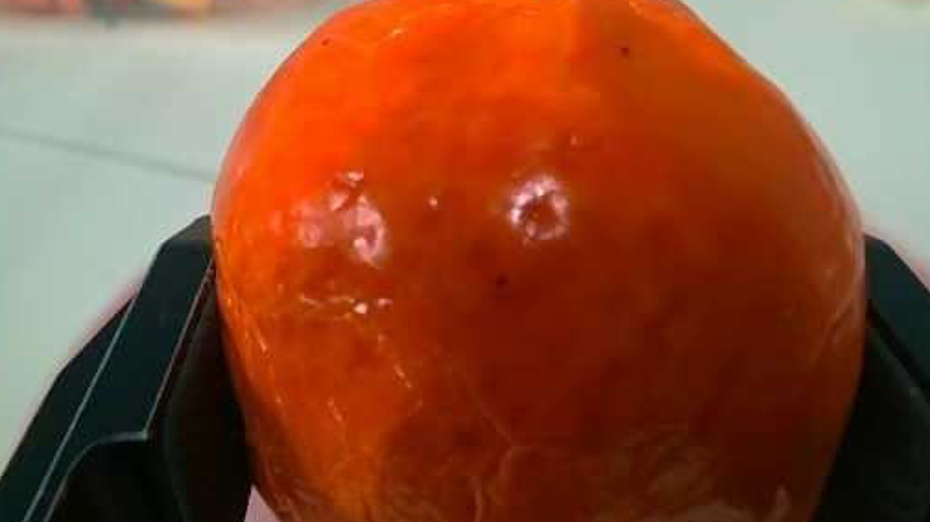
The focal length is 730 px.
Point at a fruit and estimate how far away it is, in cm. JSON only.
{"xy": [541, 292], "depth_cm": 5.4}
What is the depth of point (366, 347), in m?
0.057
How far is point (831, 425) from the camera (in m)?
0.061
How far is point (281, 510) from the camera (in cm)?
6.9
